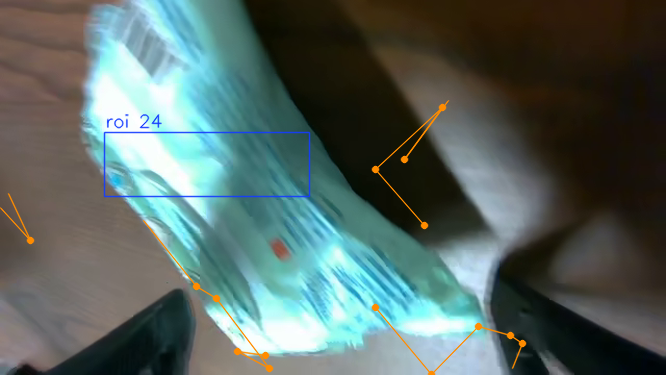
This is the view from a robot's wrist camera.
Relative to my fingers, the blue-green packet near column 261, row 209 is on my left.
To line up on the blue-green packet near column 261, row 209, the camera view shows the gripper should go up.
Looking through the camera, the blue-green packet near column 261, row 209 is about 8.1cm away.
